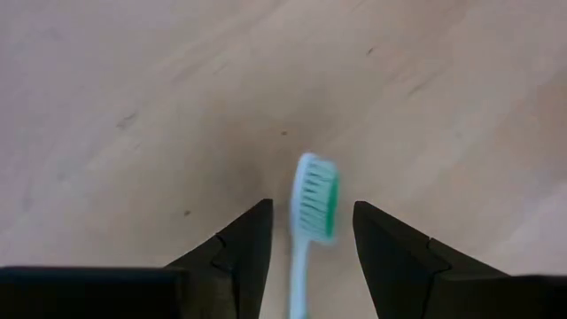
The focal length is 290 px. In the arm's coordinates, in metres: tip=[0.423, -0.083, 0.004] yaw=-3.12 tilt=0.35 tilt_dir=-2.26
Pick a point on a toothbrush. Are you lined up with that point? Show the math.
Toothbrush: at (315, 182)
Spot straight below the gripper: (310, 210)
Error right in the picture ≈ 0.002 m
Error up in the picture ≈ 0.011 m
Picture right, in the arm's axes = (cos(yaw), sin(yaw)) = (cos(-3.12), sin(-3.12)) = (-1.000, -0.022)
Picture up, in the arm's axes = (-sin(yaw), cos(yaw)) = (0.022, -1.000)
Move = error right × picture right + error up × picture up = 0.002 × (-1.000, -0.022) + 0.011 × (0.022, -1.000) = (-0.002, -0.011) m
Goal = tip + move = (0.423, -0.083) + (-0.002, -0.011) = (0.421, -0.094) m
Length of the move = √((-0.002)² + (-0.011)²) = 0.011 m
Lined up (within 0.02 m)? 0.011 < 0.02, so yes
